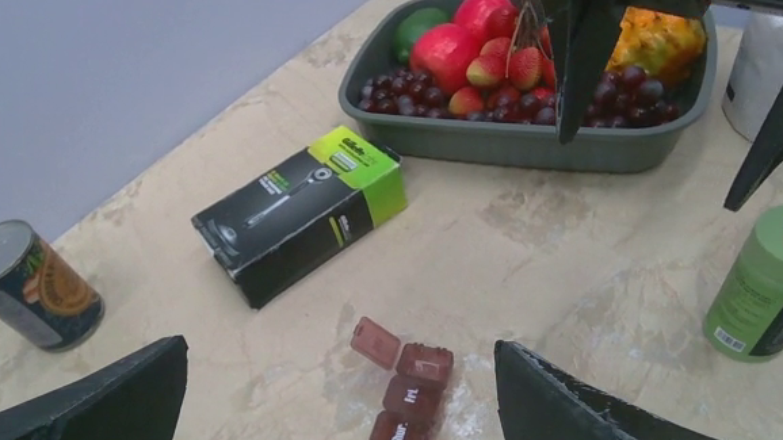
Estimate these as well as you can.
Of the dark tray at pixel (504, 144) and the round green lid, which would the gripper's fingertips have to travel farther to reach? Return JSON. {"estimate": "dark tray"}
To place the green pill bottle at the round green lid, would a person move it down or up in the picture? Return JSON. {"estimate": "up"}
which direction does the dark tray at pixel (504, 144) need to be dragged to reach the green pill bottle, right or left? Return JSON. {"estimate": "right"}
